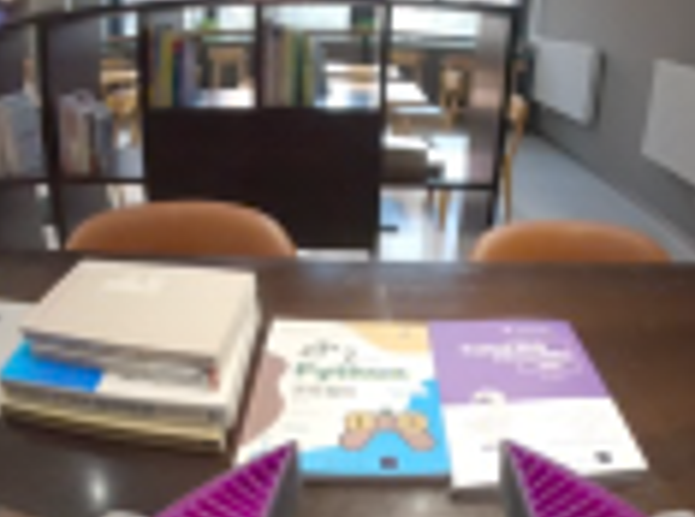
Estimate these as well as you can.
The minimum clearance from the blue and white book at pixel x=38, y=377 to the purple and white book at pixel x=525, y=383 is 19 cm.
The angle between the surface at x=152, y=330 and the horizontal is 3°.
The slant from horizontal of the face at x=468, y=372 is 1°.
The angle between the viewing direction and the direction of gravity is 64°.
